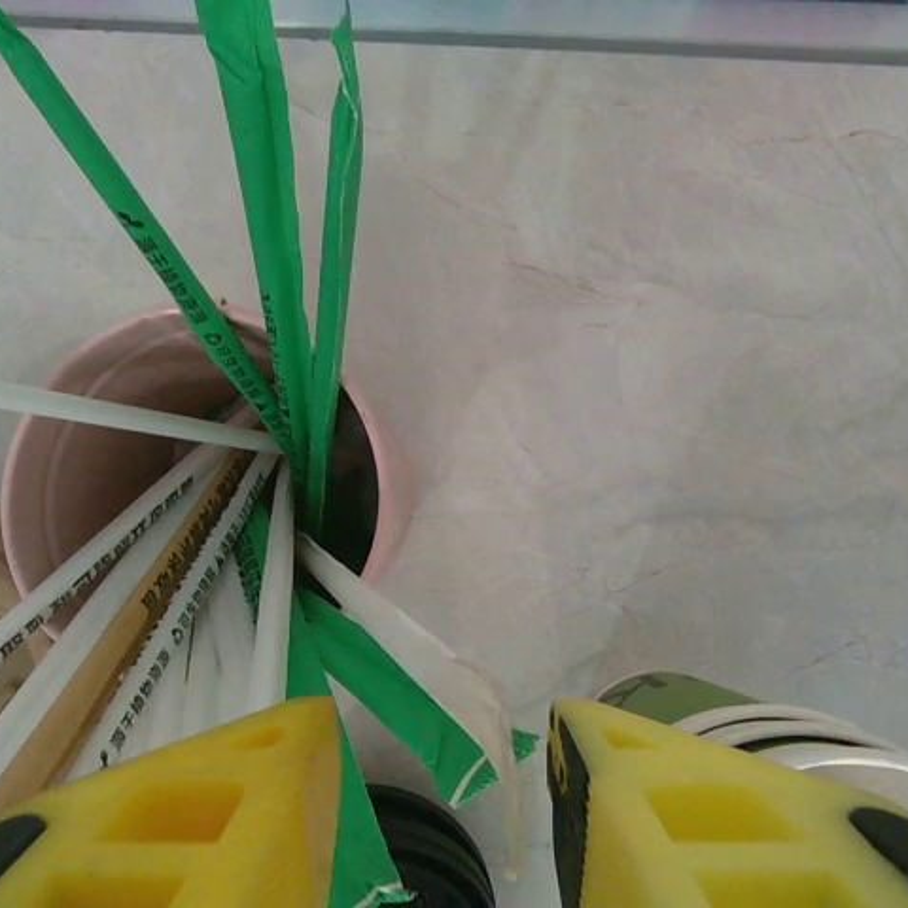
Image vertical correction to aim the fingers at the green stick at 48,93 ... Up.
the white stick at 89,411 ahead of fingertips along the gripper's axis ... 10.7 centimetres.
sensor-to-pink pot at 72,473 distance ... 20.1 centimetres.
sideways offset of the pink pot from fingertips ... Left by 10.0 centimetres.
